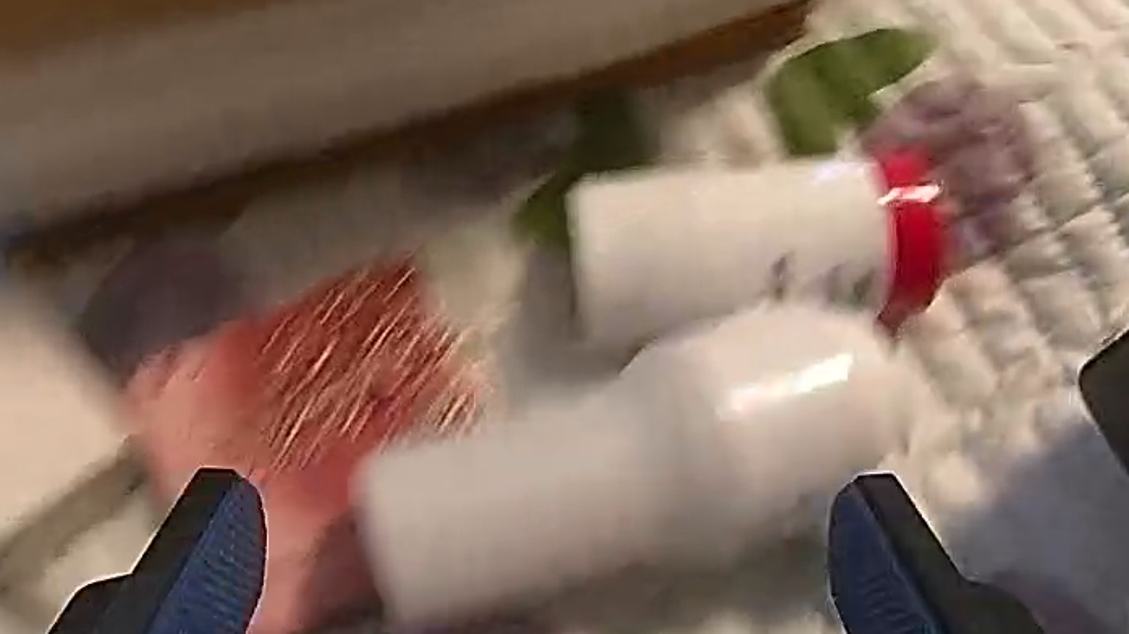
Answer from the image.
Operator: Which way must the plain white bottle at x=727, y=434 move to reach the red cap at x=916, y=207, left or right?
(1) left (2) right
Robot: (2) right
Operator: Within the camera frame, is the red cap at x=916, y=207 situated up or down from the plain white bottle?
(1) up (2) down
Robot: (1) up
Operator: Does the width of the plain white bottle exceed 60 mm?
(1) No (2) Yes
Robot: (1) No
